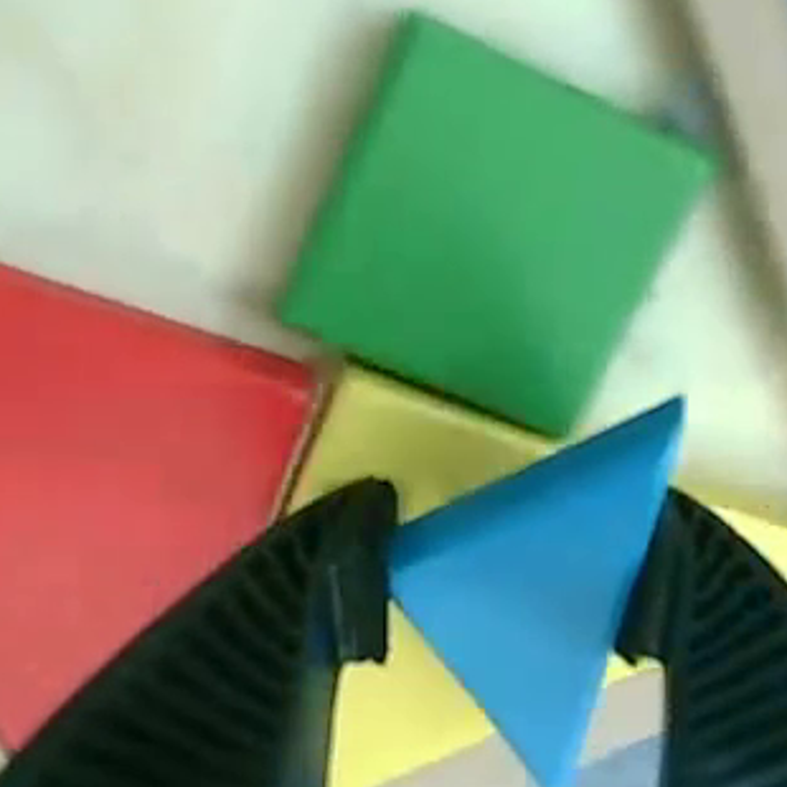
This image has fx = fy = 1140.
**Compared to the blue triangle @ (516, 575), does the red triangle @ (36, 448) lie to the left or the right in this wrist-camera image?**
left

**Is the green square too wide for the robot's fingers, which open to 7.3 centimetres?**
Nope

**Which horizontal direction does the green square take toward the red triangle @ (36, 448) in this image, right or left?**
left

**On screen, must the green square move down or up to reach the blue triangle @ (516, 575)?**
down

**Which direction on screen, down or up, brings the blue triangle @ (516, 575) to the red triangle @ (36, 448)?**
up

